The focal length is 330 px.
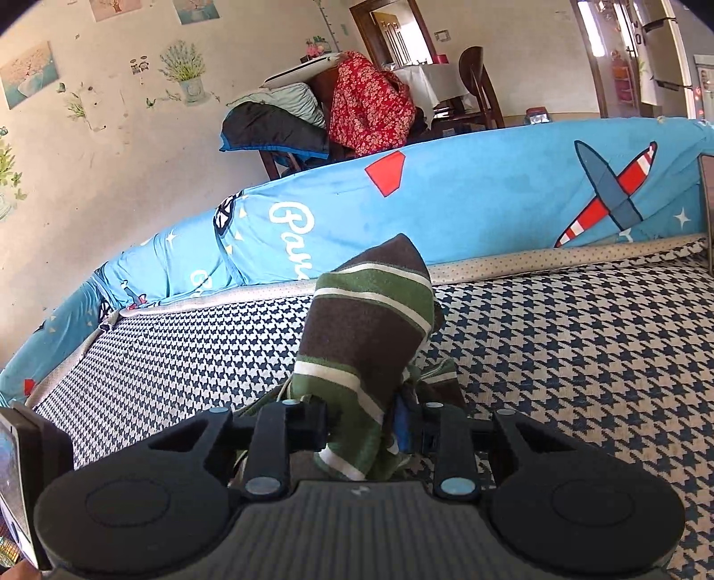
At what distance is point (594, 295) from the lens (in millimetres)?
295

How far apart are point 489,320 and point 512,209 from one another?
0.152m

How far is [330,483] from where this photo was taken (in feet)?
0.189

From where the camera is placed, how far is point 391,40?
313.9 cm

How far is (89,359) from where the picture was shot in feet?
2.299

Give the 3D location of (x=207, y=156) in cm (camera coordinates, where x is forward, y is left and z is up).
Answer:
(151.9, 81.6, 82.3)

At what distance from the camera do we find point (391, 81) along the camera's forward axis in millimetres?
1176

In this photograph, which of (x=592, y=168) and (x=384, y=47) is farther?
(x=384, y=47)

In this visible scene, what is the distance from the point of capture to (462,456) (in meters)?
0.067

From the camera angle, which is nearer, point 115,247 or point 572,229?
point 572,229

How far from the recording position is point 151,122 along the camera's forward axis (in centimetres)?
124.0

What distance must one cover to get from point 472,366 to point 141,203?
1615 mm

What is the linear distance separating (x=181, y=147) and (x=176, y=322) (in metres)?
1.259

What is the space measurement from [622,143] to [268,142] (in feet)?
4.860

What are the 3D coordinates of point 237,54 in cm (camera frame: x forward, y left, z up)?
(152.3, 76.6, 160.2)

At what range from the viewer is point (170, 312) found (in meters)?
0.700

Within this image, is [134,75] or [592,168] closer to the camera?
[592,168]
